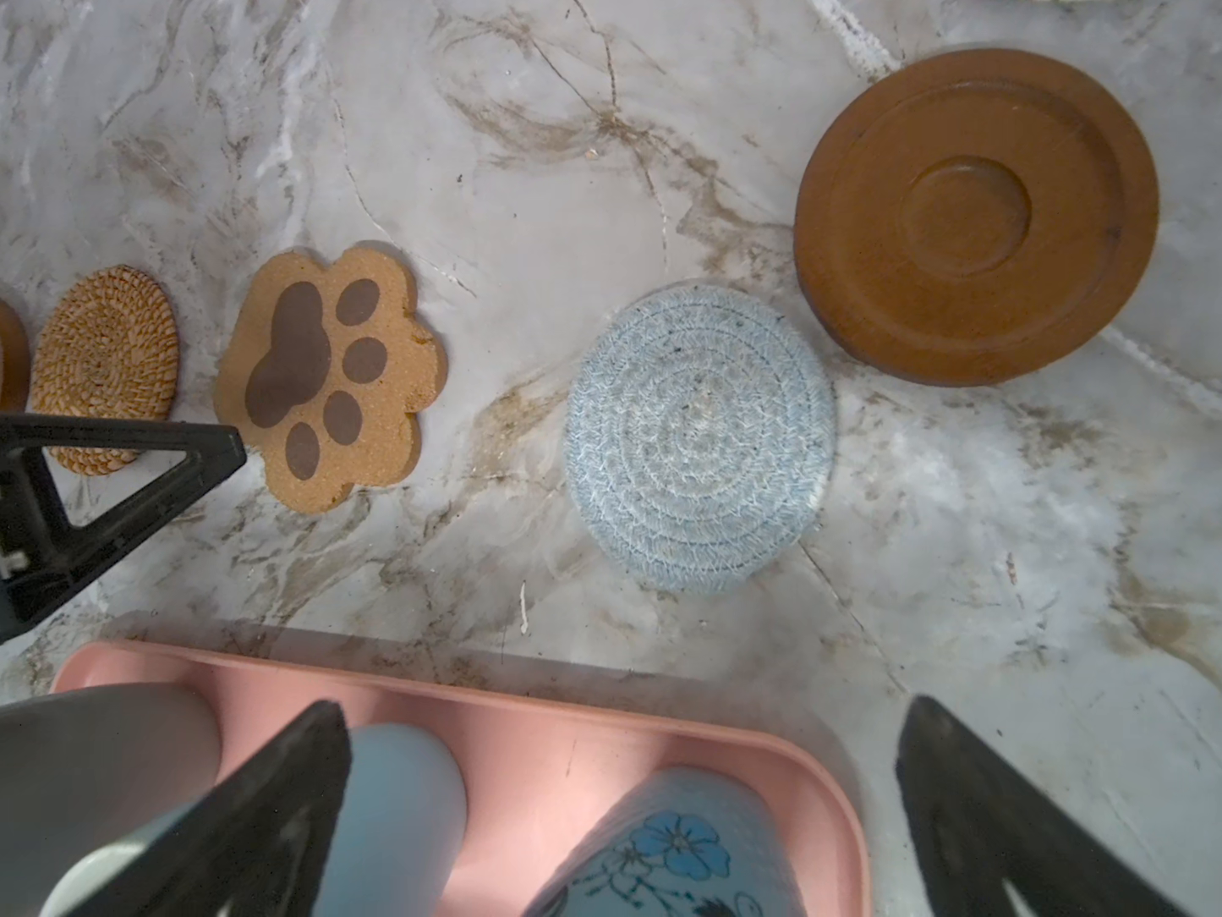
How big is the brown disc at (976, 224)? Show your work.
Real size ≈ 10.8 cm
Edges: (976, 50), (976, 384)
Size in the image = 384 - 50 = 334 px
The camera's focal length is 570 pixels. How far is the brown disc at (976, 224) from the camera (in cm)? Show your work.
Depth = focal length * real size / size in the image = 570 * 10.8 / 334 = 18.4 cm
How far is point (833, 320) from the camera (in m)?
0.201
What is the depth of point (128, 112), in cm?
33.1
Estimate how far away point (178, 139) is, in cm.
31.7
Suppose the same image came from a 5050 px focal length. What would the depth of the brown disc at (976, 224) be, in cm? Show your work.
Depth = focal length * real size / size in the image = 5050 * 10.8 / 334 = 163.3 cm
